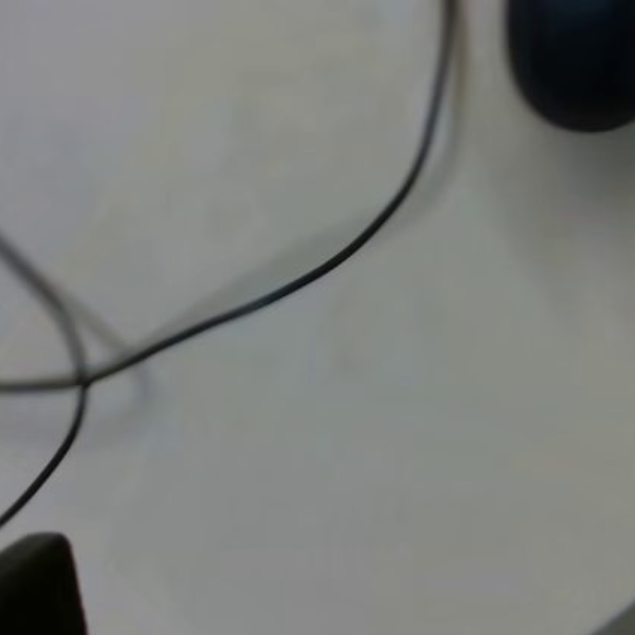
The mouse is located 17 cm from the end effector's fingertips.
